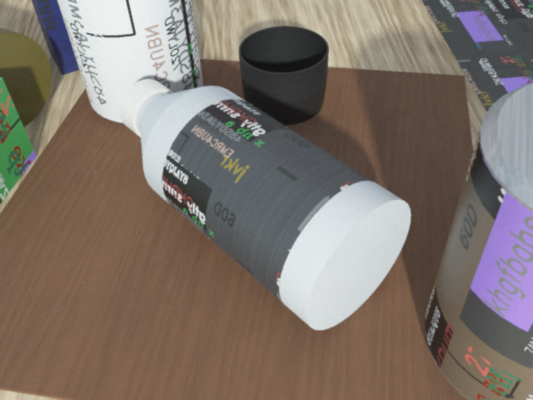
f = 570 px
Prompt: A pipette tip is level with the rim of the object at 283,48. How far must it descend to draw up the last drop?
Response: 3.3 cm

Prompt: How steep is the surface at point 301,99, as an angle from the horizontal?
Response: 87 degrees

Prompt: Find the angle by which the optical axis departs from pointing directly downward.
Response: 44 degrees

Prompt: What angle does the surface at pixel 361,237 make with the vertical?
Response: 0 degrees

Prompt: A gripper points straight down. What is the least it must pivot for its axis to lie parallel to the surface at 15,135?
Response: 0 degrees

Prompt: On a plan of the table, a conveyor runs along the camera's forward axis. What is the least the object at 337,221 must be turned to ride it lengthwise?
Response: 40 degrees

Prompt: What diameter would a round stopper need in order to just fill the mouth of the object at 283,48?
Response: 5.1 cm

